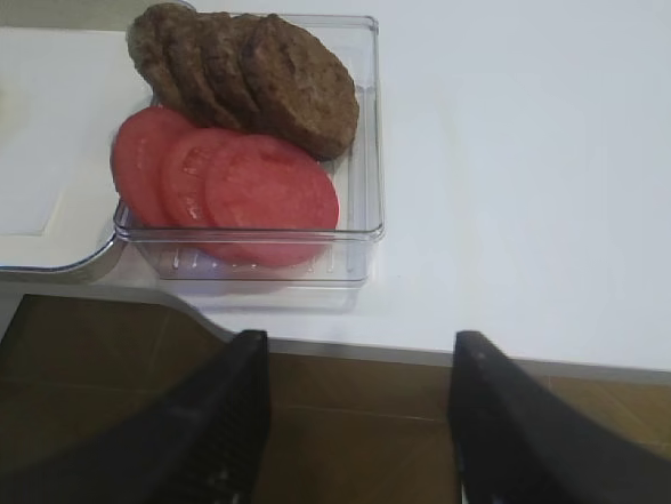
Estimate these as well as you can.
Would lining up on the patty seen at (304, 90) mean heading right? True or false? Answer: False
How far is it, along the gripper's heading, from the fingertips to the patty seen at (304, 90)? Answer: 0.255 meters
